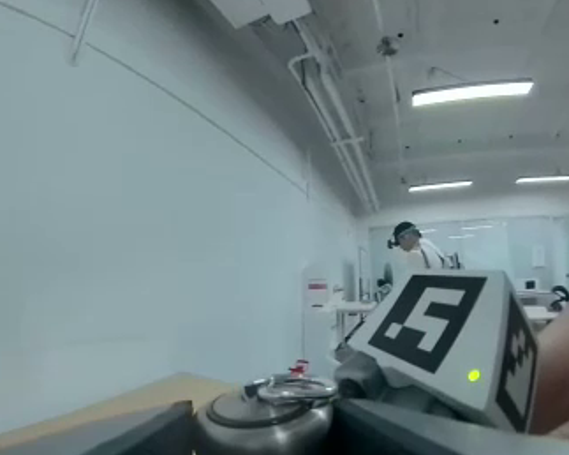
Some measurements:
**Depth reading at the surface at (265, 281) (metres)? Leave out the unit.**
1.98

**Depth reading at the surface at (199, 122) (metres)? Leave out the unit.**
1.50

**Depth reading at the surface at (29, 348) (metres)? Leave out the unit.**
0.54

**Depth reading at the surface at (446, 106) (metres)? Leave out the unit.**
3.85

**Depth reading at the surface at (430, 89) (metres)? Leave out the unit.**
2.43

**Depth reading at the surface at (99, 341) (metres)? Leave out the unit.**
0.76

**Distance of the surface at (74, 180) from the lens (metres)? Leave out the unit.**
0.79

